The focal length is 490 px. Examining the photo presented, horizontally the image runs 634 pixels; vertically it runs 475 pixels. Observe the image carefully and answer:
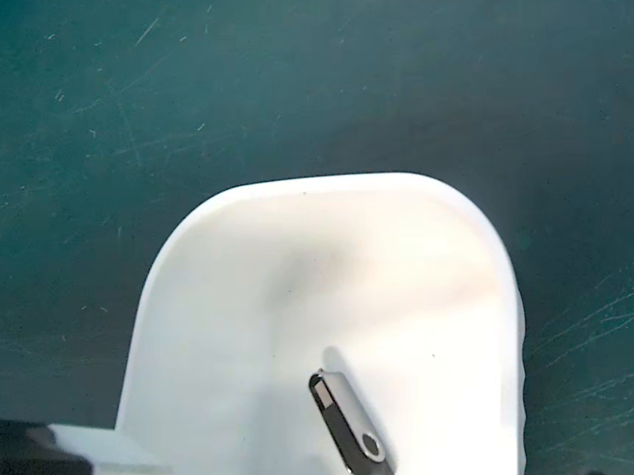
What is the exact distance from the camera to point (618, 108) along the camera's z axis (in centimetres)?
20.4

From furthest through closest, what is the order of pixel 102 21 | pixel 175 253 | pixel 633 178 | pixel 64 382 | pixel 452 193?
pixel 102 21 → pixel 64 382 → pixel 175 253 → pixel 633 178 → pixel 452 193

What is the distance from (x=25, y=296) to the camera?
403mm

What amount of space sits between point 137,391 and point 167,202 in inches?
5.50

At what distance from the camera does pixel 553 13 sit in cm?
23.4

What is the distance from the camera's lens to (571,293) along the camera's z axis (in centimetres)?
19.9

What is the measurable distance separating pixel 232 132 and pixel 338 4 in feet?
0.327

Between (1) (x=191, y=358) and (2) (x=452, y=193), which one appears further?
(1) (x=191, y=358)

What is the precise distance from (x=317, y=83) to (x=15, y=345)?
256mm

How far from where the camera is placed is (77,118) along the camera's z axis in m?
0.426

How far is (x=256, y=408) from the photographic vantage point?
0.275 metres

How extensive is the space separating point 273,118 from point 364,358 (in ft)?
0.498

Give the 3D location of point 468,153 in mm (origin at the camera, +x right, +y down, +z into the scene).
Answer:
(77, -41, 243)

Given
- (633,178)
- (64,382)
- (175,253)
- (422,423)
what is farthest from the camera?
(64,382)

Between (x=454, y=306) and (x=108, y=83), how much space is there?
31.1 centimetres

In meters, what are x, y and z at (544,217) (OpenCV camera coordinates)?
(0.106, -0.009, 0.213)

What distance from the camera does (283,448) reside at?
26.1 centimetres

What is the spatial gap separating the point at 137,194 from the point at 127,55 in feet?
0.354

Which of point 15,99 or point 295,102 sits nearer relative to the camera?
point 295,102

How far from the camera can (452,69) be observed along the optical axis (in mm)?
260

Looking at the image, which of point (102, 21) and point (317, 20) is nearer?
point (317, 20)

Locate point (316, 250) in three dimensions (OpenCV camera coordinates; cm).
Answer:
(0.2, 0.6, 25.8)

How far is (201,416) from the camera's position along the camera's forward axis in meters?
0.260
